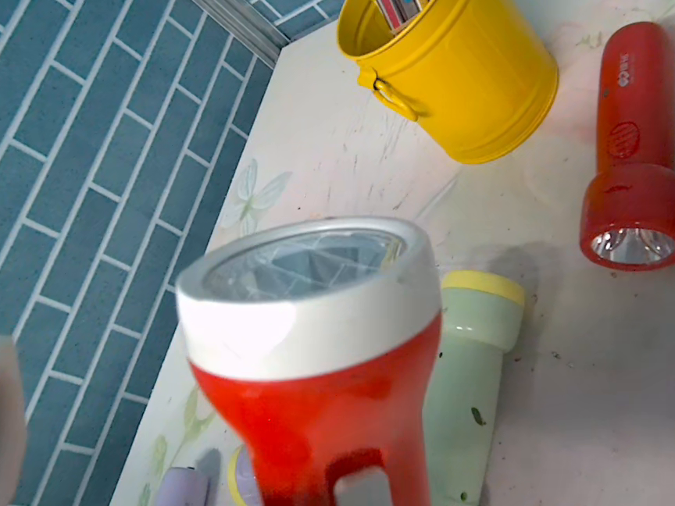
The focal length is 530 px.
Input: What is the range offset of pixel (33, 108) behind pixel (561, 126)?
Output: ~23.3 centimeters
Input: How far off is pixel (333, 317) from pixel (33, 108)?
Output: ~60.5 centimeters
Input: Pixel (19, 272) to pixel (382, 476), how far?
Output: ~57.4 centimeters
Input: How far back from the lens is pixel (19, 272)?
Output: ~55.6 centimeters
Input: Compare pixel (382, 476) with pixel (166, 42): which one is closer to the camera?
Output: Pixel (382, 476)
